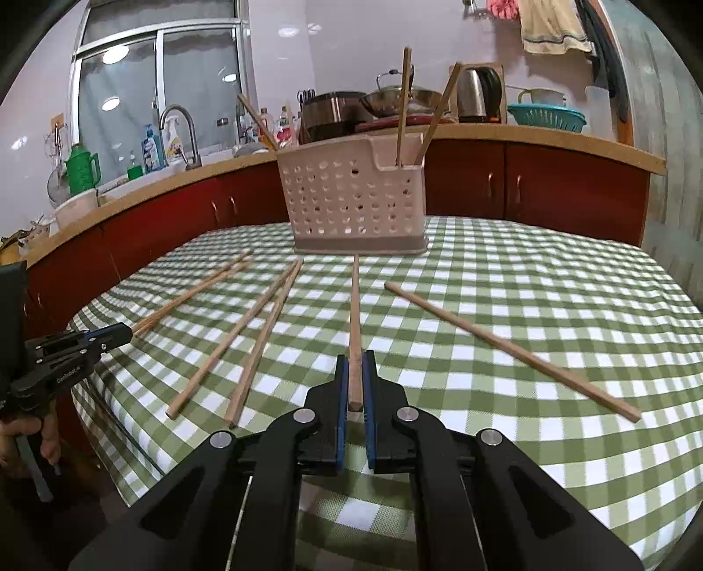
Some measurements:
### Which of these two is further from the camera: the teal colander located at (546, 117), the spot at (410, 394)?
the teal colander located at (546, 117)

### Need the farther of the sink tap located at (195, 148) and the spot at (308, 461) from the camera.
the sink tap located at (195, 148)

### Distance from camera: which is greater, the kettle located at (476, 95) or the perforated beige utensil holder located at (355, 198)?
the kettle

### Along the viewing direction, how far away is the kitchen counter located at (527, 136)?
416 millimetres

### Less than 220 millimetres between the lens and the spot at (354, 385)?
yes

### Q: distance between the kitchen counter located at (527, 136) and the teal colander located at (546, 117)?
313 millimetres

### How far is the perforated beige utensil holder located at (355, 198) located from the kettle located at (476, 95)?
695 millimetres

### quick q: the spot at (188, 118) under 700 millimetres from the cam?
no

